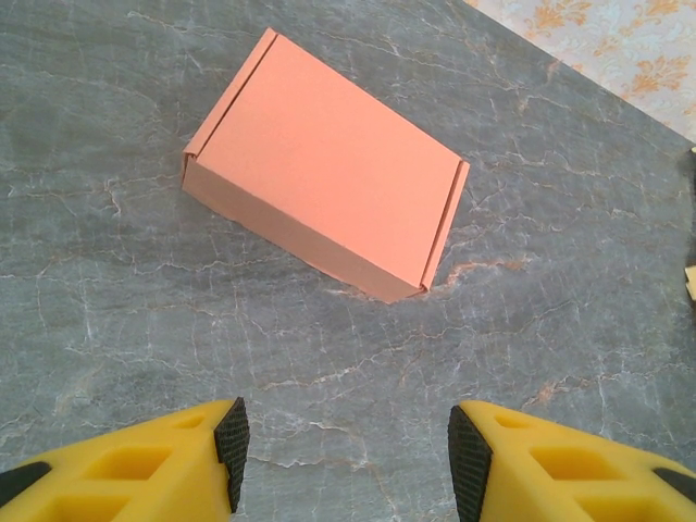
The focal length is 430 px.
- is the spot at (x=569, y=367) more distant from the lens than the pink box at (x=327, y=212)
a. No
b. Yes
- b
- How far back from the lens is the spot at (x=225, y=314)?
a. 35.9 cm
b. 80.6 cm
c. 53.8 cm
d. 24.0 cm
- d
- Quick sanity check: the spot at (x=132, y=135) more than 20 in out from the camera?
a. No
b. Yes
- a
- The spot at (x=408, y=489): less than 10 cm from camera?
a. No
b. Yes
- a
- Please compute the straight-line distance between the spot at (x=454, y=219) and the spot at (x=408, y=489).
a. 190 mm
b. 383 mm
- a
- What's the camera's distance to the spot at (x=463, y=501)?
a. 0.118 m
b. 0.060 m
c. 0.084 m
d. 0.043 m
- c
